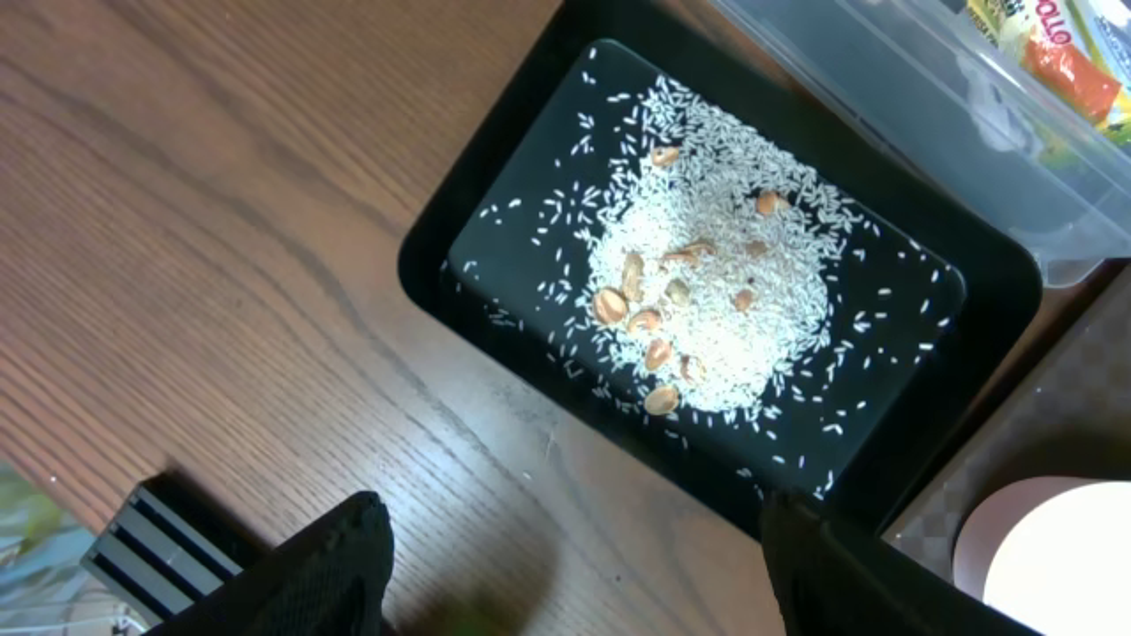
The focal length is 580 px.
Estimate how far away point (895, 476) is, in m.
0.286
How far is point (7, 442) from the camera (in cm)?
34.5
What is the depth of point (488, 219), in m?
0.319
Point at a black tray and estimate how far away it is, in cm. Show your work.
Position in the image: (902, 439)
Opposite edges: (614, 441), (834, 118)
Span in pixels = √((834 - 614)² + (441 - 118)²) = 391 px
Real span ≈ 20.1 cm
Distance from the camera = focal length · real span / span in pixels = 580 · 20.1 / 391 = 29.8 cm
